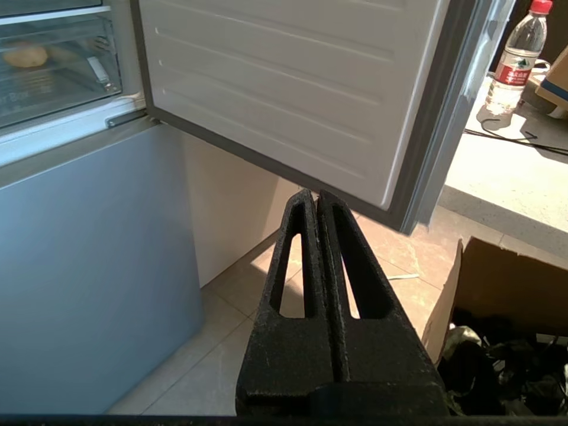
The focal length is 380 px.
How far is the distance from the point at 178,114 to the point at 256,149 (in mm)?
189

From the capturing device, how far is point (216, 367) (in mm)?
1140

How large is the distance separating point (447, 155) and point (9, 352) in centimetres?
82.9

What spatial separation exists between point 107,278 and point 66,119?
34.1cm

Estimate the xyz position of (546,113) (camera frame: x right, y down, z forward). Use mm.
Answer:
(510, -193, 738)

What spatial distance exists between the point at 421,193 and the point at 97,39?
0.618 meters

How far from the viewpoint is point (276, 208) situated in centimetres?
137.5

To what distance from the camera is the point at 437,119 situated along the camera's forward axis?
0.397 meters

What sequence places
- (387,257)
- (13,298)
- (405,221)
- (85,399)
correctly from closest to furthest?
(405,221)
(13,298)
(85,399)
(387,257)

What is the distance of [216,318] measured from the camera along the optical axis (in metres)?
1.263

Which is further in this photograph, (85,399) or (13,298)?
(85,399)

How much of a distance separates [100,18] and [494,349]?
1.226 metres

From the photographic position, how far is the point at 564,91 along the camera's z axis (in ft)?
2.185

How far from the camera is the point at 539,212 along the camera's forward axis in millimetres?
514

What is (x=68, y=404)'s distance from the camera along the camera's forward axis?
883 millimetres

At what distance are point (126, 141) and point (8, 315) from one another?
37.2cm

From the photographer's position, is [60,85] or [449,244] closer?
[60,85]

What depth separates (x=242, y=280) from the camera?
4.520ft

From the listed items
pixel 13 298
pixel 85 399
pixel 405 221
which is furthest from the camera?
pixel 85 399

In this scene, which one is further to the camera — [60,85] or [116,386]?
[116,386]

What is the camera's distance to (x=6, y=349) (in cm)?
70.9

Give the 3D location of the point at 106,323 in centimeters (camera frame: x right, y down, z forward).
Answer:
(-40.7, 25.2, 87.2)

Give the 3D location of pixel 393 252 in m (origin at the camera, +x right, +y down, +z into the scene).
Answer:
(0.449, 0.159, 1.565)
